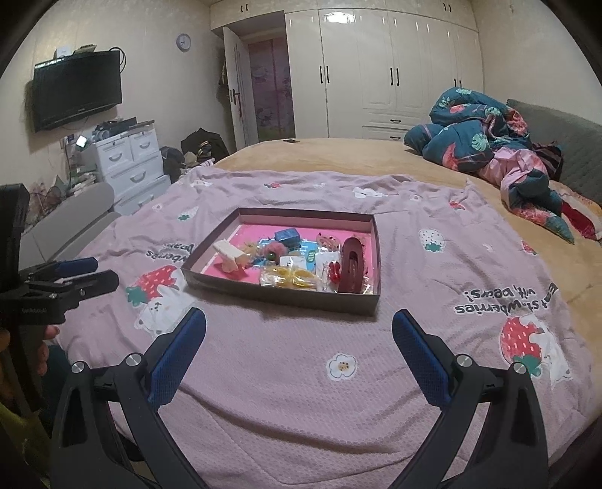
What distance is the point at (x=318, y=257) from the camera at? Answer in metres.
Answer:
0.35 meters.
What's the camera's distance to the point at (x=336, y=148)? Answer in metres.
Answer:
1.27 meters.
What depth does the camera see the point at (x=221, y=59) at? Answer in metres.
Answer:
2.22 meters.
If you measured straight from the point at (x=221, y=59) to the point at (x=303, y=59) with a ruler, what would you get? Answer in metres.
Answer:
1.20 meters.
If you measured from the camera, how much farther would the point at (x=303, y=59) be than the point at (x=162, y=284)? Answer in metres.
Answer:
1.63 meters.
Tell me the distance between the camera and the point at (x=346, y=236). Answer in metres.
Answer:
0.45 meters.
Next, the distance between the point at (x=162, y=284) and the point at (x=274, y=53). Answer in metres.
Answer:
3.81 meters.
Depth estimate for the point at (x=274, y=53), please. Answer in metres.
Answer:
2.62 meters.
